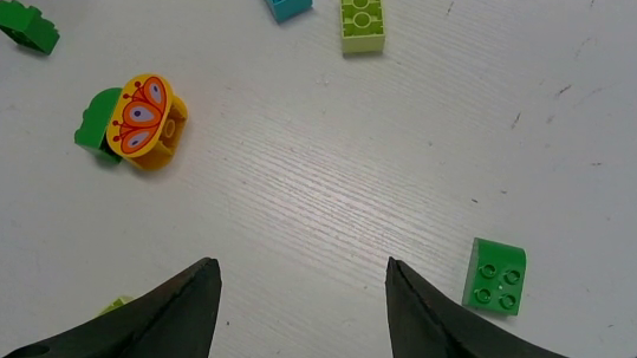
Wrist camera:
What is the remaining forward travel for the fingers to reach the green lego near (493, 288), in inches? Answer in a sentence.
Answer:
Only counting the approach direction, the green lego near (493, 288) is forward of the fingertip plane by 3in.
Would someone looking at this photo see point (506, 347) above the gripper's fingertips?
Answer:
No.
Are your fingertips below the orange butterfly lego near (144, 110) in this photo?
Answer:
Yes.
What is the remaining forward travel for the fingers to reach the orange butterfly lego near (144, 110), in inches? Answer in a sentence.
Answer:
Only counting the approach direction, the orange butterfly lego near (144, 110) is forward of the fingertip plane by 7in.
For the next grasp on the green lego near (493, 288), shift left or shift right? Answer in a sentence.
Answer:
To line up with the green lego near (493, 288), the gripper must shift right.
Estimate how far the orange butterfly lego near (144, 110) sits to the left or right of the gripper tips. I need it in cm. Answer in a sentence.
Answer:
Lining my fingers up with the orange butterfly lego near (144, 110) takes a sideways move of 12cm to the left.
